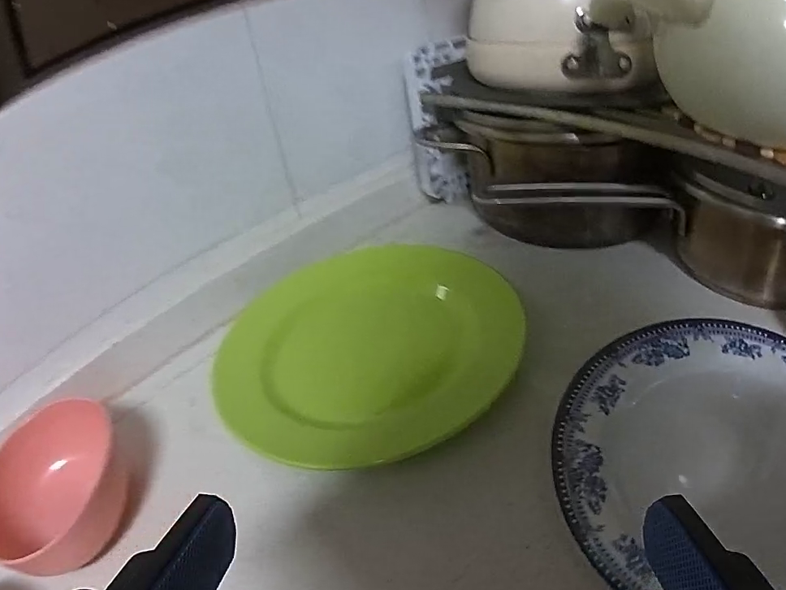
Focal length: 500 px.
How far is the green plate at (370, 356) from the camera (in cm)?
31.8
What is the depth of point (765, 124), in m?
0.22
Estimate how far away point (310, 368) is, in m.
0.32
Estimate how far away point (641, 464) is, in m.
0.24
